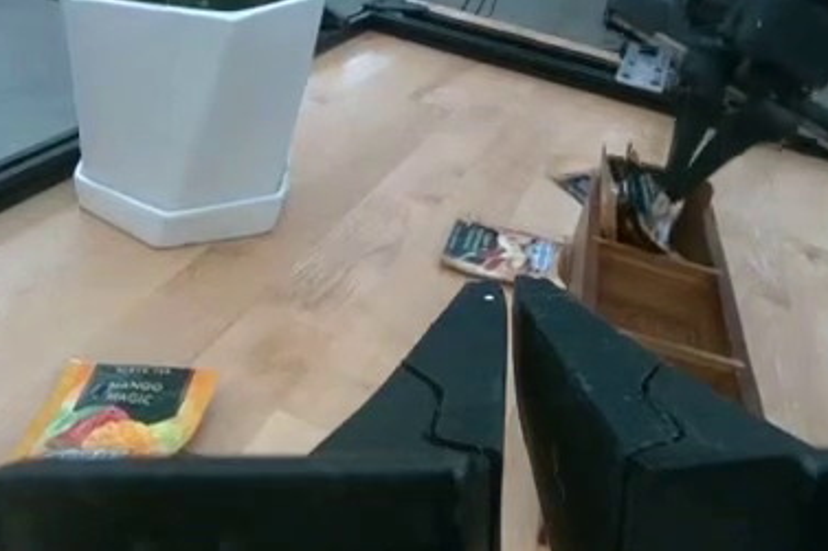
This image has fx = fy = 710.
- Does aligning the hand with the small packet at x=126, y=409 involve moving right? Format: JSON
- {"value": false}
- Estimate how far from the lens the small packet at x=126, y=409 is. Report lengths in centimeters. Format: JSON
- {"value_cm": 28.4}
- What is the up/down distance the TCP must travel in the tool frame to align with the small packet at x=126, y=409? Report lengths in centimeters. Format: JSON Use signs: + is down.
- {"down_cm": 13.1}
